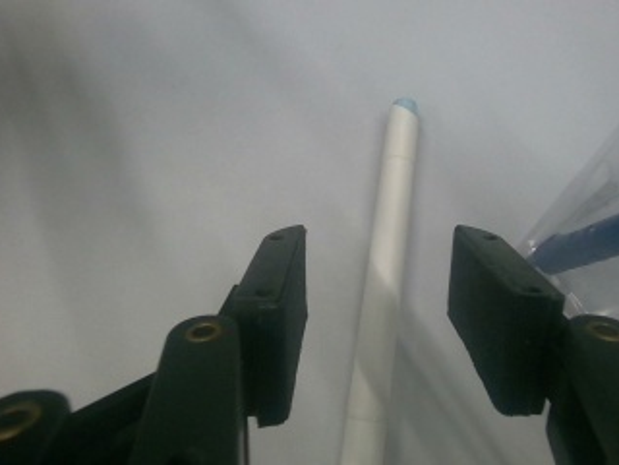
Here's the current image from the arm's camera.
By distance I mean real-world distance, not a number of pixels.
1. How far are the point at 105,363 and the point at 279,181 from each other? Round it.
About 9 centimetres.
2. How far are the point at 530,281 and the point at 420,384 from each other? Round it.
About 8 centimetres.
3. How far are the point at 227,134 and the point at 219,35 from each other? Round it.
About 6 centimetres.
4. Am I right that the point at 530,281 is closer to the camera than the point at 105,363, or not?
Yes.
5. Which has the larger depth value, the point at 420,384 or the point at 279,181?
The point at 279,181.
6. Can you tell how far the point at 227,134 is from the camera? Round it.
About 19 centimetres.
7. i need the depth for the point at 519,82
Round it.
About 18 centimetres.
